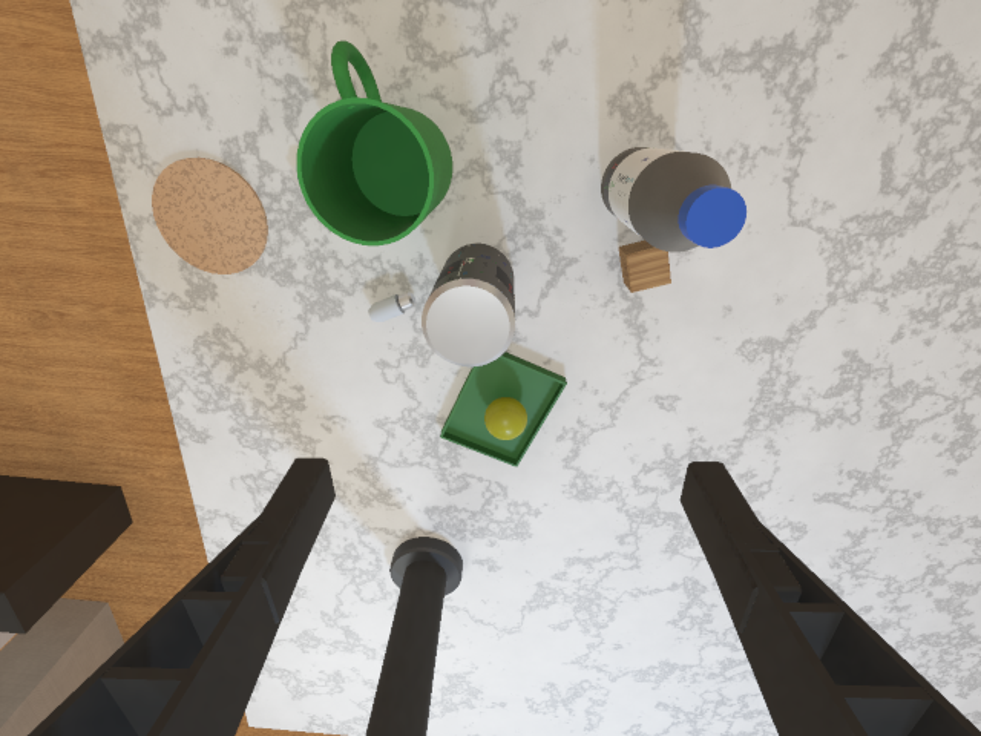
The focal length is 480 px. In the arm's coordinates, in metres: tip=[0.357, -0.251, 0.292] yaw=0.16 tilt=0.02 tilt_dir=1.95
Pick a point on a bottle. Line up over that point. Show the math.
Bottle: pixel (673, 198)
Where the gripper would land: (508, 225)
Gap right in the picture ≈ 0.091 m
Gap up in the picture ≈ 0.038 m
Picture right, in the arm's axes = (cos(yaw), sin(yaw)) = (cos(0.16), sin(0.16)) = (0.987, 0.159)
Picture up, in the arm's axes = (-sin(yaw), cos(yaw)) = (-0.159, 0.987)
Move = gap right × picture right + gap up × picture up = 0.091 × (0.987, 0.159) + 0.038 × (-0.159, 0.987) = (0.084, 0.052) m
Target = tip + move = (0.357, -0.251) + (0.084, 0.052) = (0.441, -0.199) m
Distance to move = √(0.084² + 0.052²) = 0.099 m
Lined up before the move (within 0.02 m)? 0.099 ≥ 0.02, so no
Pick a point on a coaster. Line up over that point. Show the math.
Coaster: pixel (209, 215)
Where the gripper would land: (508, 225)
Gap right in the picture ≈ -0.264 m
Gap up in the picture ≈ 0.011 m
Picture right, in the arm's axes = (cos(yaw), sin(yaw)) = (cos(0.16), sin(0.16)) = (0.987, 0.159)
Picture up, in the arm's axes = (-sin(yaw), cos(yaw)) = (-0.159, 0.987)
Move = gap right × picture right + gap up × picture up = -0.264 × (0.987, 0.159) + 0.011 × (-0.159, 0.987) = (-0.262, -0.031) m
Target = tip + move = (0.357, -0.251) + (-0.262, -0.031) = (0.095, -0.282) m
Distance to move = √((-0.262)² + (-0.031)²) = 0.264 m
Lined up before the move (within 0.02 m)? 0.264 ≥ 0.02, so no
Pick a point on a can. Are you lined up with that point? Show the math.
Can: pixel (471, 307)
Where the gripper would land: (508, 225)
Gap right in the picture ≈ -0.026 m
Gap up in the picture ≈ -0.033 m
Picture right, in the arm's axes = (cos(yaw), sin(yaw)) = (cos(0.16), sin(0.16)) = (0.987, 0.159)
Picture up, in the arm's axes = (-sin(yaw), cos(yaw)) = (-0.159, 0.987)
Move = gap right × picture right + gap up × picture up = -0.026 × (0.987, 0.159) + (-0.033) × (-0.159, 0.987) = (-0.020, -0.037) m
Target = tip + move = (0.357, -0.251) + (-0.020, -0.037) = (0.337, -0.288) m
Distance to move = √((-0.020)² + (-0.037)²) = 0.042 m
Lined up (within 0.02 m)? 0.042 ≥ 0.02, so no
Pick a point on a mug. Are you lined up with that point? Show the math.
Mug: pixel (370, 160)
Where the gripper would land: (508, 225)
Gap right in the picture ≈ -0.115 m
Gap up in the picture ≈ 0.054 m
Picture right, in the arm's axes = (cos(yaw), sin(yaw)) = (cos(0.16), sin(0.16)) = (0.987, 0.159)
Picture up, in the arm's axes = (-sin(yaw), cos(yaw)) = (-0.159, 0.987)
Move = gap right × picture right + gap up × picture up = -0.115 × (0.987, 0.159) + 0.054 × (-0.159, 0.987) = (-0.122, 0.035) m
Target = tip + move = (0.357, -0.251) + (-0.122, 0.035) = (0.235, -0.216) m
Distance to move = √((-0.122)² + 0.035²) = 0.127 m
Lined up (within 0.02 m)? 0.127 ≥ 0.02, so no
